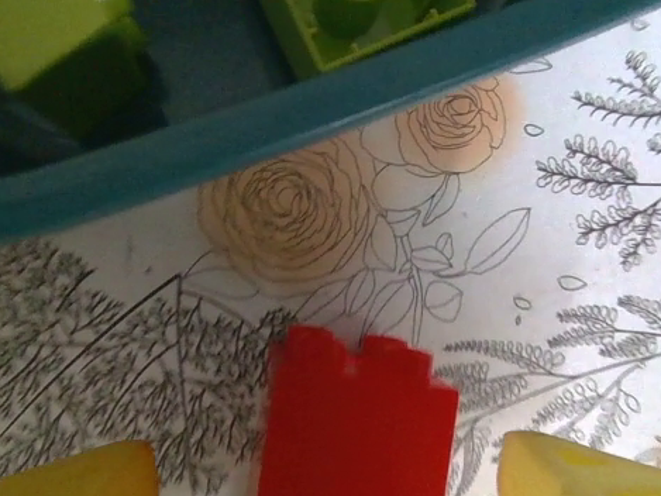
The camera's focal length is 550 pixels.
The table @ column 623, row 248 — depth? 13.2 cm
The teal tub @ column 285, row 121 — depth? 5.5 cm
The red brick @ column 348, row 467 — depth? 9.0 cm
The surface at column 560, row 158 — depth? 13.0 cm
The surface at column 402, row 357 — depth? 9.7 cm
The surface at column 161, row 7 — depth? 11.5 cm
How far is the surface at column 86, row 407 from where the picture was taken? 11.3 cm
